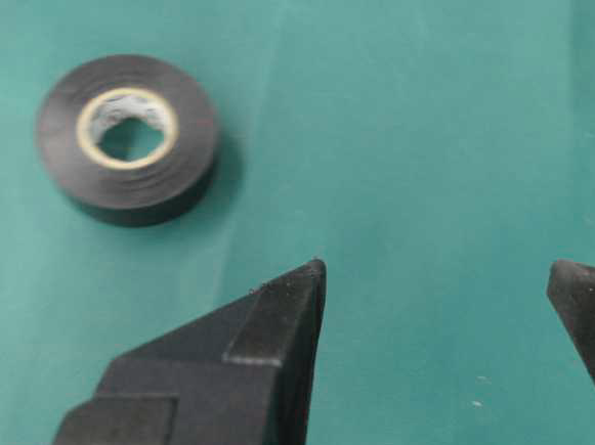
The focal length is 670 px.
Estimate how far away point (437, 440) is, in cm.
24.6
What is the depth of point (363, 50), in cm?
30.8
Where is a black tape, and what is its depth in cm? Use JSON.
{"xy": [149, 194], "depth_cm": 25.0}
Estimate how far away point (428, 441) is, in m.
0.245
